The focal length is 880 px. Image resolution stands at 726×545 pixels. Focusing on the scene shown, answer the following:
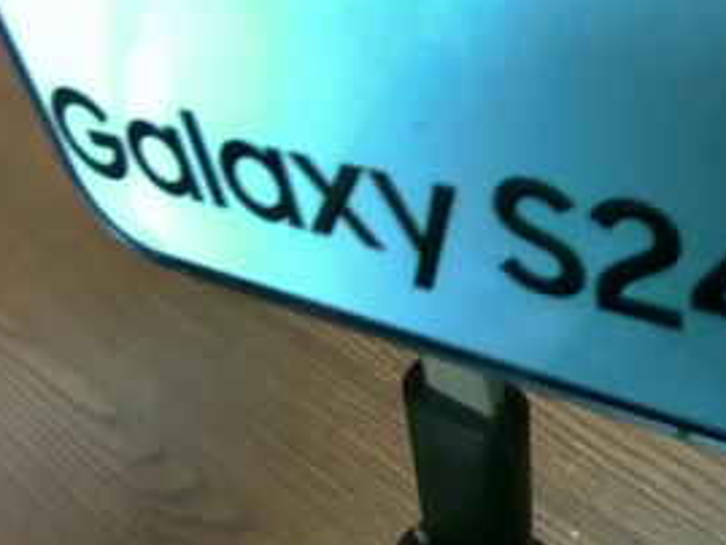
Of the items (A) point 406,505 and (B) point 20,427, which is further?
(B) point 20,427

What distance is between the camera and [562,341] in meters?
0.056

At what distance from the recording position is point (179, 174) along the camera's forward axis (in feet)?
0.229

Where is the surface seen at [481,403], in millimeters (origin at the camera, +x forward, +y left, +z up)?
(78, -11, -12)

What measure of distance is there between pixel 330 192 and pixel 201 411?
0.363m

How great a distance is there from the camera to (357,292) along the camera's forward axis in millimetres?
66

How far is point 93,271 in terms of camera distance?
0.464 metres

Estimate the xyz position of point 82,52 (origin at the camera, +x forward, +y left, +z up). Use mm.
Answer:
(68, 20, 16)

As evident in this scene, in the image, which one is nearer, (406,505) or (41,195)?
(406,505)

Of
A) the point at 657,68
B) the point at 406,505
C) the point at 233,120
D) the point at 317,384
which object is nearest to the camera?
the point at 657,68

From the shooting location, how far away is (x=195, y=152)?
0.067 m

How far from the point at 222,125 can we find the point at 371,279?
1.5cm

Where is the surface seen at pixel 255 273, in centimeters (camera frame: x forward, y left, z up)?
(7.2, 0.8, 0.0)

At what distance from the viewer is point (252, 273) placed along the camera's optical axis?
72 millimetres

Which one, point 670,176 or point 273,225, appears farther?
point 273,225

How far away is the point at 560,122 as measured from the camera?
1.85 inches

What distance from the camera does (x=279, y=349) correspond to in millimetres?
377

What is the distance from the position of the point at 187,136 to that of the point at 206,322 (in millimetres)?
347

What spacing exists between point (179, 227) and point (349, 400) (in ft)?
0.924

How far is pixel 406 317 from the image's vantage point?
0.209 feet

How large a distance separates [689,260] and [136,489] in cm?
43.0

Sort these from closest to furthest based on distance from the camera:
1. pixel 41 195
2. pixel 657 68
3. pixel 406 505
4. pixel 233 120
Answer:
pixel 657 68 < pixel 233 120 < pixel 406 505 < pixel 41 195

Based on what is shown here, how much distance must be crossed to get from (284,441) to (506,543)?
30.0 centimetres
